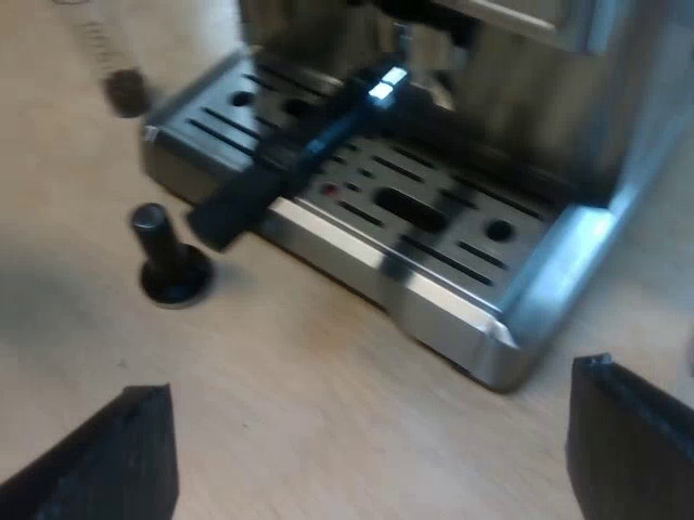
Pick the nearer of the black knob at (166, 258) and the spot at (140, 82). black knob at (166, 258)
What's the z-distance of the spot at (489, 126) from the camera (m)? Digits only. 0.445
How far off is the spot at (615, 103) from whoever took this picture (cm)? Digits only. 37.8
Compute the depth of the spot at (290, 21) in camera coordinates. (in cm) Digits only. 49.6
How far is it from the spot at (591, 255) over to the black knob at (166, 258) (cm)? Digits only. 27.2
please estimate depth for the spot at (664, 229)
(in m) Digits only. 0.480
